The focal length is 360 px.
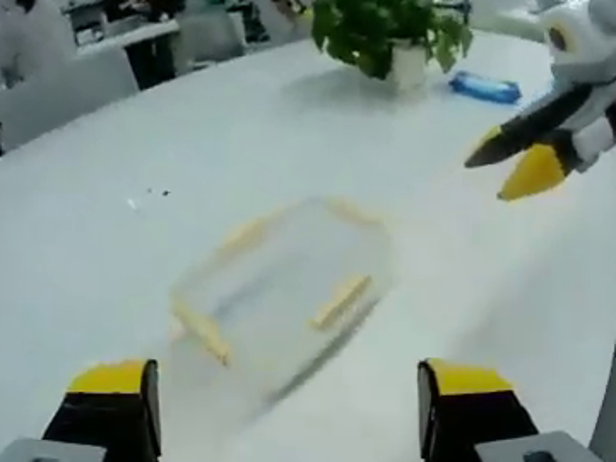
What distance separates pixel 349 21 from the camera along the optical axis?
25.98 inches

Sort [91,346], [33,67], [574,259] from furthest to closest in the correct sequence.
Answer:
[33,67] → [574,259] → [91,346]

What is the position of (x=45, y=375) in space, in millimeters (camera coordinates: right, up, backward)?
(-254, -152, -269)

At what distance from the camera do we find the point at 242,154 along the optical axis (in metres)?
0.585

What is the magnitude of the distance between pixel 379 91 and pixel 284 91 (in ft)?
0.744

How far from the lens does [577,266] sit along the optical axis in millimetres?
341

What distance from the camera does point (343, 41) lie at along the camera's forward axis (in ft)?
2.396

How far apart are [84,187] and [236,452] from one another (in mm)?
514

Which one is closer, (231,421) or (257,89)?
(231,421)

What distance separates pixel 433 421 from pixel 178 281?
33.9 cm

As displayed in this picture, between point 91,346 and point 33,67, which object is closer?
point 91,346

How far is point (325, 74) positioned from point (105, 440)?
0.998 meters

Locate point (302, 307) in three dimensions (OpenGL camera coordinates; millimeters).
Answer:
(-5, -73, -342)

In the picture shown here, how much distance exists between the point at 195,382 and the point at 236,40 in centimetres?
250.4

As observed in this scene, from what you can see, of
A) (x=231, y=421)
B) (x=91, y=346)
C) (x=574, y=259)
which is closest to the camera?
(x=231, y=421)

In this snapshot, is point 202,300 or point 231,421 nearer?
point 231,421

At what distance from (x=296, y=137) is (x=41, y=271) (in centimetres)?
46.4

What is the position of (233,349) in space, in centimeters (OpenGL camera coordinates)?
(-6.5, -10.7, -30.7)

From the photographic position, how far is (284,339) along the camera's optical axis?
0.313 m

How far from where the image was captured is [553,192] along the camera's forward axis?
0.450 meters

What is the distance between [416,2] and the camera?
2.041 ft

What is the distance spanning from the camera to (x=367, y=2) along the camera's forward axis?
24.36 inches

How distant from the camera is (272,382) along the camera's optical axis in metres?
0.280
